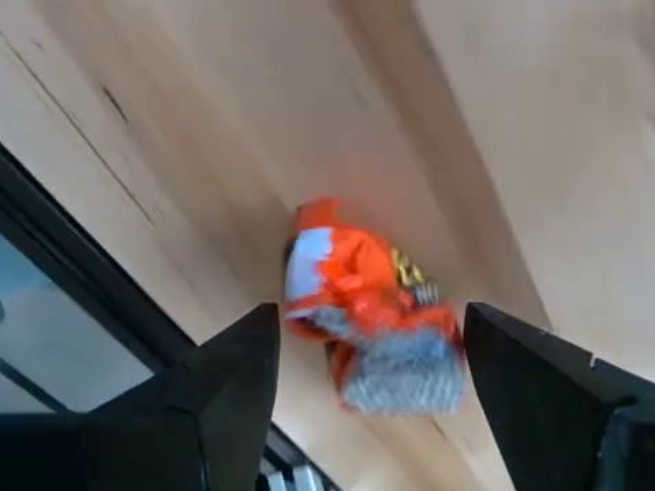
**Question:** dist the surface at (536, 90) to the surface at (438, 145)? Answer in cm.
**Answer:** Roughly 2.1cm.

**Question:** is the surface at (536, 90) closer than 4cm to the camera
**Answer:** No.

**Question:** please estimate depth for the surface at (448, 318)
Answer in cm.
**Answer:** Roughly 10.3cm.

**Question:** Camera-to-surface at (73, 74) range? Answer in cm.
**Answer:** Roughly 9.3cm.

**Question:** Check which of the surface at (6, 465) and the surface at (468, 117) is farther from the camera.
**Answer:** The surface at (468, 117).

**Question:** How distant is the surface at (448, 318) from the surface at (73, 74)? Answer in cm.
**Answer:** Roughly 9.8cm.

